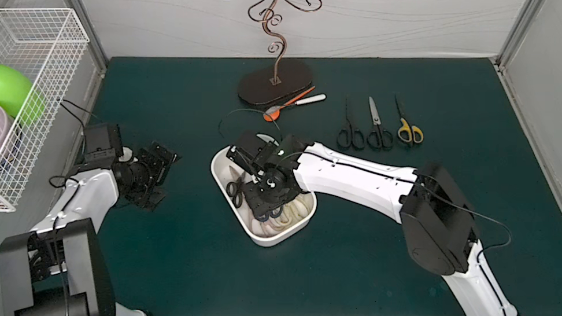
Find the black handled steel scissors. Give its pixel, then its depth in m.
(381, 138), 1.058 m
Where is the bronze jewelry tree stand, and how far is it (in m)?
(278, 81), 1.169 m
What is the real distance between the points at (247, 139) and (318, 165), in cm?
15.7
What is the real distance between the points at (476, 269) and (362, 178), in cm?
20.2
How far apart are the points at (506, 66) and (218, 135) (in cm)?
94.5
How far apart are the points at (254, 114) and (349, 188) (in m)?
0.56
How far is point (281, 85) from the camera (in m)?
1.16
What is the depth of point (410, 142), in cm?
105.1
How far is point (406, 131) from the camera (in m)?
1.08
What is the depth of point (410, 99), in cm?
115.8
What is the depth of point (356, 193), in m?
0.60
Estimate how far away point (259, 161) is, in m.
0.71
